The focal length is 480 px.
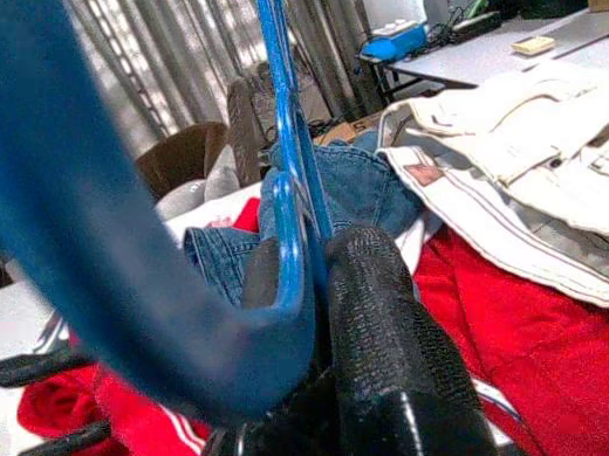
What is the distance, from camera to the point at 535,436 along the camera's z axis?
0.233 meters

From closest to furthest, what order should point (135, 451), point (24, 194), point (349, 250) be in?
1. point (24, 194)
2. point (349, 250)
3. point (135, 451)

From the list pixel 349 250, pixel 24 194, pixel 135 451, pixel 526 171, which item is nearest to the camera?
pixel 24 194

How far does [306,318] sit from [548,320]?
25.9cm

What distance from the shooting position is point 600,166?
1.056 feet

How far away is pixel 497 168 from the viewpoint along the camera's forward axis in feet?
1.168

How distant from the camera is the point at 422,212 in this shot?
42.0 centimetres

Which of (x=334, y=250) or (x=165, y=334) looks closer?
(x=165, y=334)

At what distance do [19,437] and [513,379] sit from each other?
0.406 meters

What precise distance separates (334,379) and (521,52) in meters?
1.125

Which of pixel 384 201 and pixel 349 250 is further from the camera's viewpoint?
pixel 384 201

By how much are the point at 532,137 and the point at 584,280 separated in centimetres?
13.9

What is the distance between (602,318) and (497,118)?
20.1cm

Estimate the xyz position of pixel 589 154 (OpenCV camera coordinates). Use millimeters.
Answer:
(198, -51, 332)

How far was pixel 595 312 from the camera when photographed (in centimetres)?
26.9

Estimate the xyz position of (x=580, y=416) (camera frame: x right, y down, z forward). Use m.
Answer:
(0.132, 0.090, 0.229)

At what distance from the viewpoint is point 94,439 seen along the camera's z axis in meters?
0.326

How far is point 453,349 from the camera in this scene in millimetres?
62

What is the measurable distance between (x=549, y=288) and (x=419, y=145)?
0.608ft

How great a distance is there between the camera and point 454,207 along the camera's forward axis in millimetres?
361

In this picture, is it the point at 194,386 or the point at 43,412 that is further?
the point at 43,412

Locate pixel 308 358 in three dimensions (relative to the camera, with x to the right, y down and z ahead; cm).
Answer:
(0.0, 1.7, 6.1)

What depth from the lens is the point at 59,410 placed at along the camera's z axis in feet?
1.227
